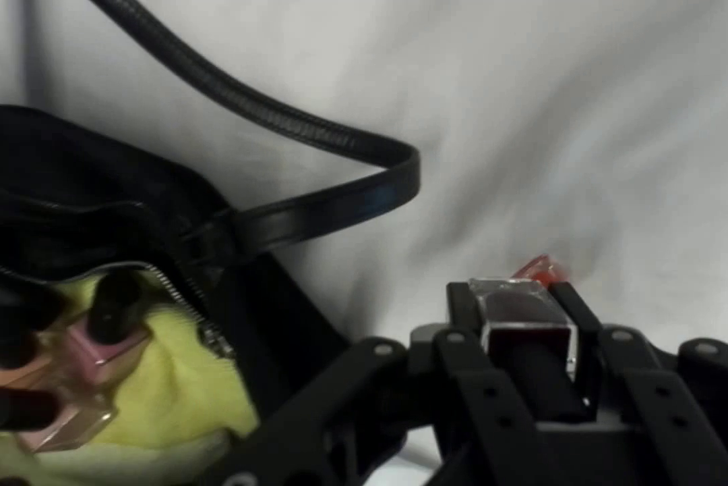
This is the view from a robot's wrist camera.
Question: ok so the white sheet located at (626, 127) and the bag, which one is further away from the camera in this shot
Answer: the white sheet

